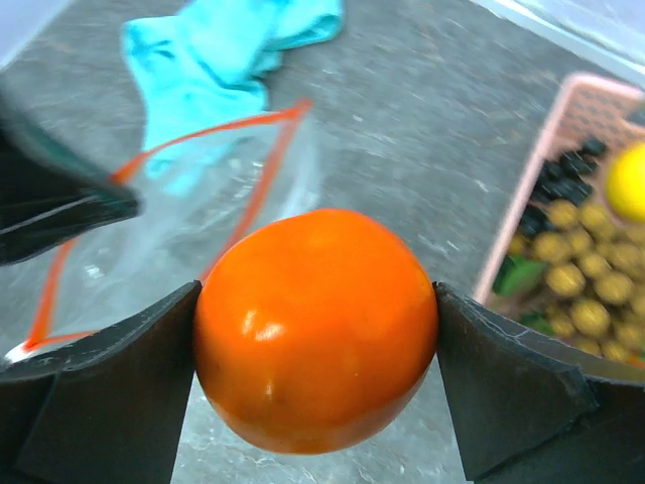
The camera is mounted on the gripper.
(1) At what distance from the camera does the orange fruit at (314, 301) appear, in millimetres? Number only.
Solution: 106
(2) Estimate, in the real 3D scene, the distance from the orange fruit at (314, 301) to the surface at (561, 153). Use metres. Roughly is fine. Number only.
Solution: 0.40
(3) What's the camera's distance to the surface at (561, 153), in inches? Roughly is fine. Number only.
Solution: 16
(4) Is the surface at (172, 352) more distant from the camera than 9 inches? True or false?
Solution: False.
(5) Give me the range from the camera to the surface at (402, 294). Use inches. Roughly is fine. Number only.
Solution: 5
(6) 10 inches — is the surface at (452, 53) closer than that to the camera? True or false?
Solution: False.
